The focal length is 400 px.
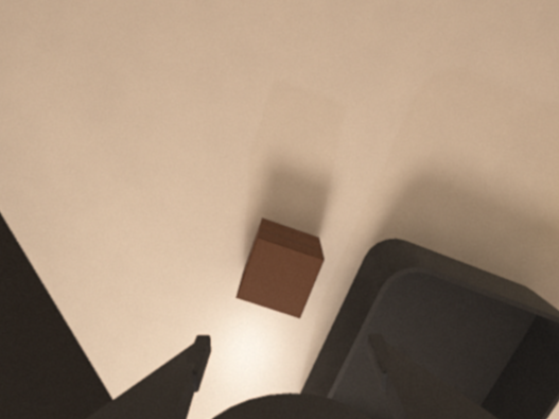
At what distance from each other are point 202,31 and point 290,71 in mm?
71

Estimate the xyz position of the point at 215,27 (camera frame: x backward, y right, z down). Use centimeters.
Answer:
(-29.7, -4.7, -13.5)

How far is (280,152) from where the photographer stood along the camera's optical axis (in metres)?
0.319

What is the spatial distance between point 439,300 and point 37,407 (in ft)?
1.884

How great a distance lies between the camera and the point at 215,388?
14.82 inches

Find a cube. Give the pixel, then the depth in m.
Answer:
(281, 268), 0.289 m

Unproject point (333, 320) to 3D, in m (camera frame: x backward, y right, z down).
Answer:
(-0.356, 0.049, 0.101)

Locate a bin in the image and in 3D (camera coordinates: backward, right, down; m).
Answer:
[450, 337], at (-0.354, 0.155, 0.117)

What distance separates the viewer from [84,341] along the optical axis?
36.6 cm

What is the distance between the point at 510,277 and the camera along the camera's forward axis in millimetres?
342

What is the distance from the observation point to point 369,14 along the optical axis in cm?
29.2

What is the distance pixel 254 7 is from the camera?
0.962ft

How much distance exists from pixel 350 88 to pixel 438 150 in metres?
0.086

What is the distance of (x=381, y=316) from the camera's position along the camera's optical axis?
35.0 centimetres

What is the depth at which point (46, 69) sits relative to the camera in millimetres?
307

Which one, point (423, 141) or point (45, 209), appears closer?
point (423, 141)

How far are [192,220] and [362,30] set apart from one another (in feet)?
0.654

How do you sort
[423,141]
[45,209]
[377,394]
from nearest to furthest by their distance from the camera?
[423,141], [45,209], [377,394]

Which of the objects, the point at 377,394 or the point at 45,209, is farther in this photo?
the point at 377,394
